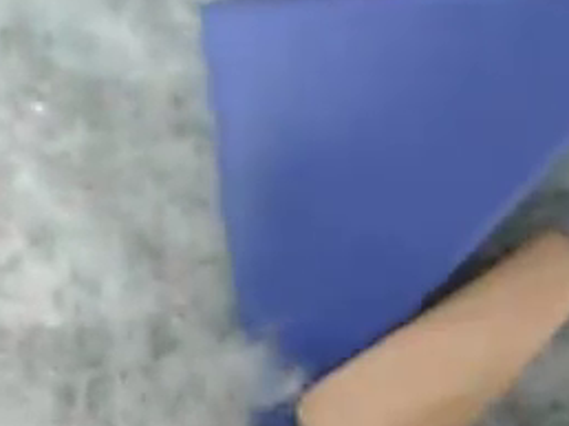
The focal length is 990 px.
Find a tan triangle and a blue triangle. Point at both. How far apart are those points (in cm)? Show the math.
Tan triangle: pixel (387, 416), depth ≈ 10.7 cm
Blue triangle: pixel (398, 118), depth ≈ 9.5 cm
Offset across the image ≈ 3.0 cm
Depth offset = 10.7 − 9.5 = 1.2 cm
Total distance = √(offset across the image² + depth offset²) = √(3.0² + 1.2²) = 3.2 cm
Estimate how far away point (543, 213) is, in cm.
10.6
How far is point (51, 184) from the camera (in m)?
0.107
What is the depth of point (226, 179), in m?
0.100
